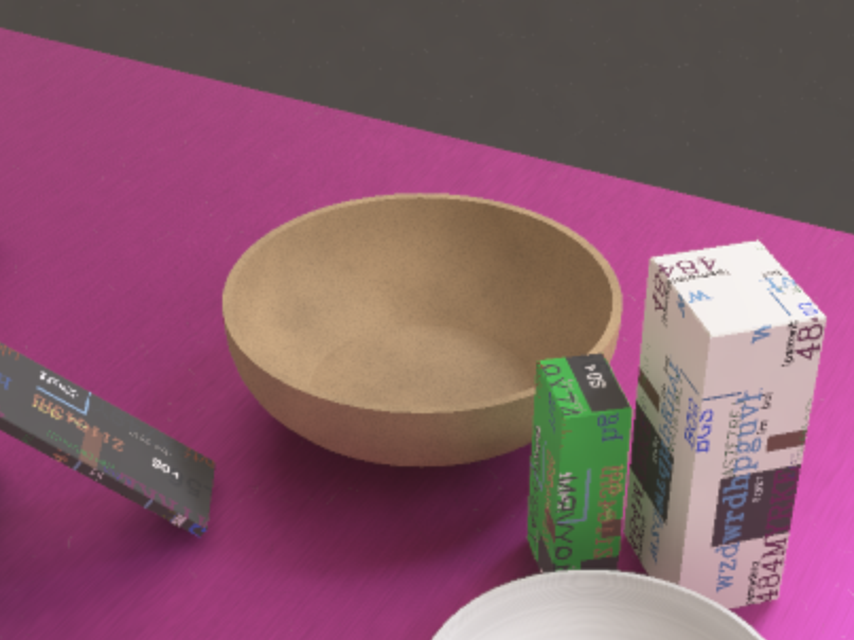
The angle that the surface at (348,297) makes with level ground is 41 degrees.
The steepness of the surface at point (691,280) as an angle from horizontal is 0 degrees.
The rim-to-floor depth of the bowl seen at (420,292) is 6 cm.
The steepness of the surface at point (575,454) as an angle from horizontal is 90 degrees.
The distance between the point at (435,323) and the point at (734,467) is 26 cm.
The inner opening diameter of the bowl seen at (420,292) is 18 cm.
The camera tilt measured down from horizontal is 34 degrees.
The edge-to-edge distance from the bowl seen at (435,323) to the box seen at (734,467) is 4 cm.
